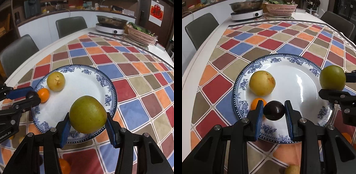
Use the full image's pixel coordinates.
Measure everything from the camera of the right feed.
Edge to edge, how wide is the yellow pear at (x=262, y=85)? A rough figure will do.

46 millimeters

How far into the scene is the large green fruit at (x=332, y=79), counting from the camera? A rough figure will do.

119 millimeters

Could you estimate how far the dark plum at (x=274, y=110) is from the camera? A rough figure will do.

101 millimeters

Not the pixel distance, the real one: how far is the large green fruit at (x=332, y=79) from the blue-rimmed white plate at (x=295, y=67)? A rough figure will do.

123 millimeters

What is the Euclidean distance between the steel pan at (x=247, y=5) and the dark plum at (x=274, y=110)? A rough figure will do.

650 millimeters

